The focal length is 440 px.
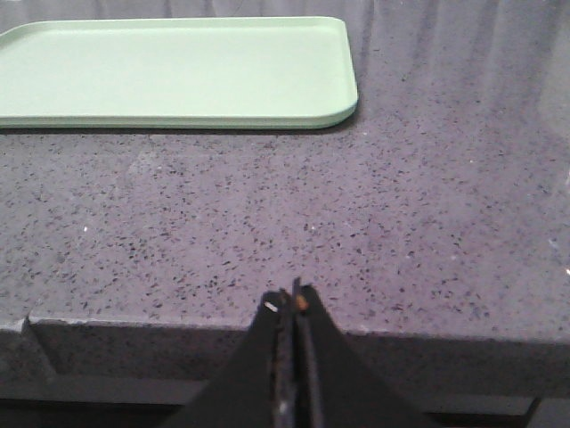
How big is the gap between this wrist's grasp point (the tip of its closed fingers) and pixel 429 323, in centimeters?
7.6

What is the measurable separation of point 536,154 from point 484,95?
0.303 feet

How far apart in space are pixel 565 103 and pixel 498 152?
0.338 ft

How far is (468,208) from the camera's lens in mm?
227

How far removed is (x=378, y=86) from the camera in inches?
14.45

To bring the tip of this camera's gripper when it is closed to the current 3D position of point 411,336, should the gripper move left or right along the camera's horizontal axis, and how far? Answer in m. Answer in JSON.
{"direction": "right", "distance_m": 0.045}

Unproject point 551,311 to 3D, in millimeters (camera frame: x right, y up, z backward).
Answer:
(105, -42, -172)

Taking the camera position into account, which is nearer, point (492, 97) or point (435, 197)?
point (435, 197)

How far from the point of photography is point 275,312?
3.87 inches

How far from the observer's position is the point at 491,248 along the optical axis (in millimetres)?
202

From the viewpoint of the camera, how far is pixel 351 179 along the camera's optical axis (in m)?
0.252

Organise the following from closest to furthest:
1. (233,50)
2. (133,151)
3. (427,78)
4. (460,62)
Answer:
(133,151) < (427,78) < (460,62) < (233,50)

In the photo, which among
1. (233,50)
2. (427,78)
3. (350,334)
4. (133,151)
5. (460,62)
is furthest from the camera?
(233,50)

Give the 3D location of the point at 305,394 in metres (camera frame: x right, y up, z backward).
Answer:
(0.004, -0.034, -0.080)

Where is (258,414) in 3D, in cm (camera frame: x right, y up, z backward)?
(-0.3, -3.0, -6.3)

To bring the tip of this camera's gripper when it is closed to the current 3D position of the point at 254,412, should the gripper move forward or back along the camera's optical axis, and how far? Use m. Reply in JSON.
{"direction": "back", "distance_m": 0.053}

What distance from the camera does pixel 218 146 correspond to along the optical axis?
0.953 feet

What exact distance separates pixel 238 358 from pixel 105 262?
0.142 meters

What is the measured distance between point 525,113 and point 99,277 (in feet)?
0.971

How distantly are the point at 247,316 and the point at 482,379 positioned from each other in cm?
9.5

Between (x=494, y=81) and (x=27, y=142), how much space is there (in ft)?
1.180

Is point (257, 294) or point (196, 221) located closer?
point (257, 294)

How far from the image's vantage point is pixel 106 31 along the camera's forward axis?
51.5 centimetres

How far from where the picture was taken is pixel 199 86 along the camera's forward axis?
1.212 ft

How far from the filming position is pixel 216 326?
17.1cm

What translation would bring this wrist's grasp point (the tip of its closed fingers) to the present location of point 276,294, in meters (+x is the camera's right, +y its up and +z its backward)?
(-0.004, 0.009, 0.006)

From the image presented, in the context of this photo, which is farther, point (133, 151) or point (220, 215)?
point (133, 151)
